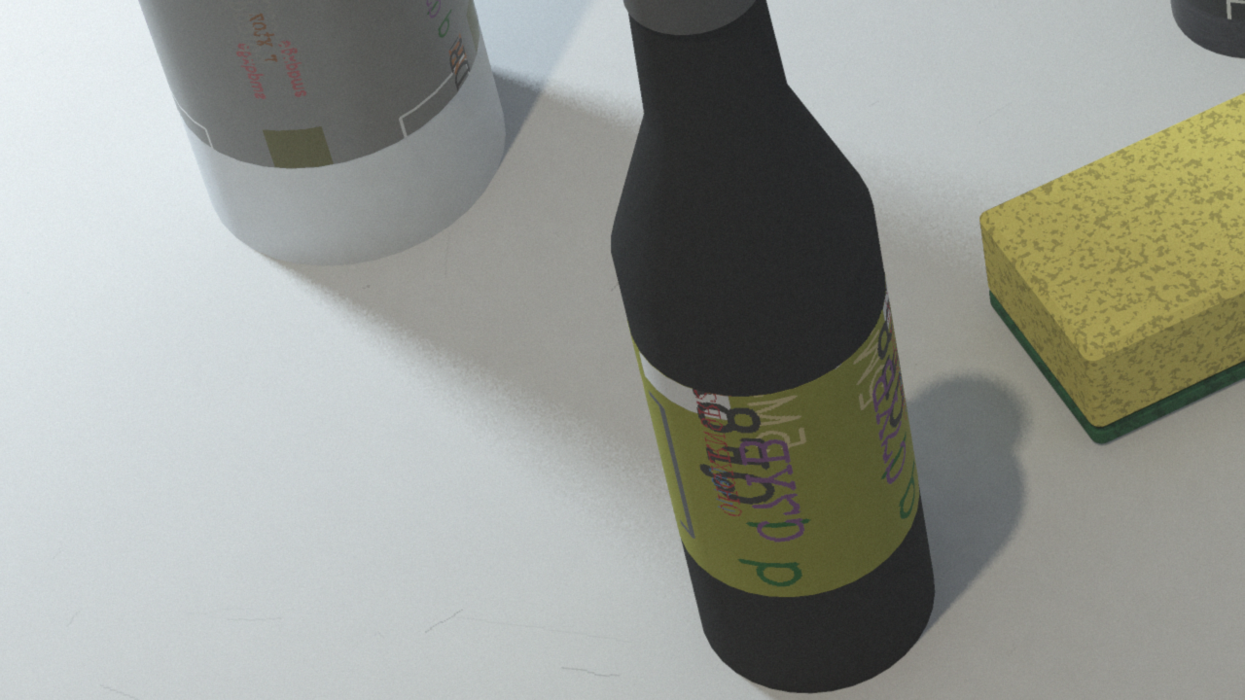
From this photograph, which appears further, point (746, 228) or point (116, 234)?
point (116, 234)

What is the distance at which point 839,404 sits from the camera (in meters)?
0.834

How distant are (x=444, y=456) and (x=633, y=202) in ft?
0.616

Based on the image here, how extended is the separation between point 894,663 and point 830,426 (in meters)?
0.097

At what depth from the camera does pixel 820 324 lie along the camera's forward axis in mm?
813

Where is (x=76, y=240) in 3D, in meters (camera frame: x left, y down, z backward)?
(0.157, -0.031, -1.055)

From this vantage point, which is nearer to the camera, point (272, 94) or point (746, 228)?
point (746, 228)

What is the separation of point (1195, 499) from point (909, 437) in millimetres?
94

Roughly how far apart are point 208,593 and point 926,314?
0.205 meters

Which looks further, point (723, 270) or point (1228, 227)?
point (1228, 227)

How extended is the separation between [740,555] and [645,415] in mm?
112

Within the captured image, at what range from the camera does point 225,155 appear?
1011 millimetres

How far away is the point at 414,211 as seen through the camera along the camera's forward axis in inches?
40.29

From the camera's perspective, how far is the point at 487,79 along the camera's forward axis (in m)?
1.034

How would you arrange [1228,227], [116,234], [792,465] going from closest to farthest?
[792,465] → [1228,227] → [116,234]

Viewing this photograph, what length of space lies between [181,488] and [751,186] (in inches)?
10.06

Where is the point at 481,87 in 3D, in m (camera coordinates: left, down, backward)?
(0.039, -0.073, -1.028)

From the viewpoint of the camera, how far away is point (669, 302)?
810 millimetres

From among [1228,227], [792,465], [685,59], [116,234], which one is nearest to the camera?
[685,59]

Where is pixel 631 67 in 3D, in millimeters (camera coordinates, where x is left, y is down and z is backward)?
(-3, -82, -1065)

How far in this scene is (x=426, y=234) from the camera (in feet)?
3.384

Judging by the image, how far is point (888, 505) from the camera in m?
0.872

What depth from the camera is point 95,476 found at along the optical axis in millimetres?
995
